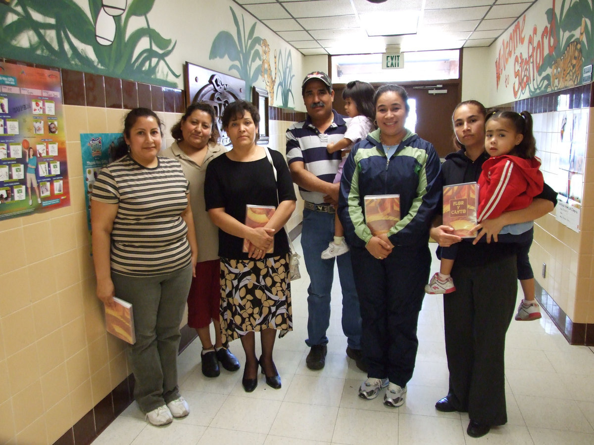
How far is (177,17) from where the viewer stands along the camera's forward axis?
2.75 meters

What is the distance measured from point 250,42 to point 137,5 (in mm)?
1967

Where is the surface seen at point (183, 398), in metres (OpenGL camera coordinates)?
(-0.57, -0.89, -2.27)

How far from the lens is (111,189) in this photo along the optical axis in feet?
6.07

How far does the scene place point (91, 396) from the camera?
2.01 metres

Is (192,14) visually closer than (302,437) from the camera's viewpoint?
No

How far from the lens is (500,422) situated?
1959 millimetres

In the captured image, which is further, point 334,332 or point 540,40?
point 540,40

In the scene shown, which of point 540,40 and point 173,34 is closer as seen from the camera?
point 173,34

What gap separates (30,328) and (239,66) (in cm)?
282

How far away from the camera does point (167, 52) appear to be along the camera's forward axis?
263cm

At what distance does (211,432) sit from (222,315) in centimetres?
56

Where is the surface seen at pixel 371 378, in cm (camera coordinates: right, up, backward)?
(38, -79, -227)

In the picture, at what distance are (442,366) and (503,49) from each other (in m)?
4.18

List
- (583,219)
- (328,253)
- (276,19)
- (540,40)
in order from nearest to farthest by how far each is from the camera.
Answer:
(328,253)
(583,219)
(540,40)
(276,19)

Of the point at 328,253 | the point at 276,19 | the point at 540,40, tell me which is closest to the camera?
the point at 328,253

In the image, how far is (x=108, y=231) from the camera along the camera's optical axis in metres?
1.89

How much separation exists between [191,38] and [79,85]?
1276 mm

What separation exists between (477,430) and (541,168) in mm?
2509

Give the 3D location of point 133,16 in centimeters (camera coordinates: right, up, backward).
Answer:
(-82, 104, -227)

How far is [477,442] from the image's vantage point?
1.93 metres

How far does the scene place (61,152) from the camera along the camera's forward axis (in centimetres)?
176

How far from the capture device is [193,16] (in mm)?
2957
